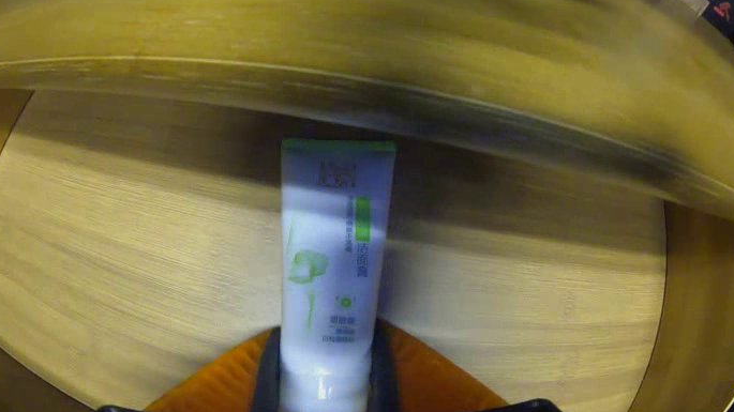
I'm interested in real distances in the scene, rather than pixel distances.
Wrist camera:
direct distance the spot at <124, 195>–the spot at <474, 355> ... 20.5 centimetres
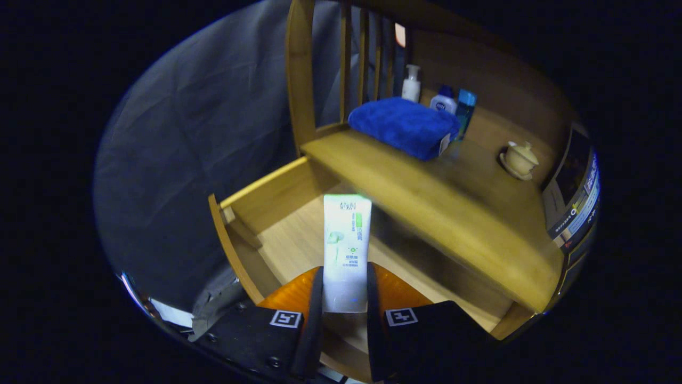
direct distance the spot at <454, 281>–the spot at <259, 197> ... 43.3 centimetres
